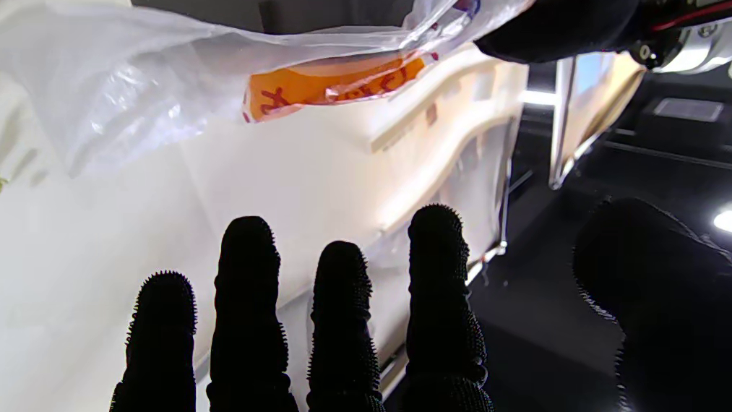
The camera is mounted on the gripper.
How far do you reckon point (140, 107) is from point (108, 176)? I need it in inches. Just about 3 inches.
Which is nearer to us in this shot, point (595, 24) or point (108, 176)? Point (595, 24) sits closer.
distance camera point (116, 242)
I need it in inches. It's roughly 17 inches from the lens.
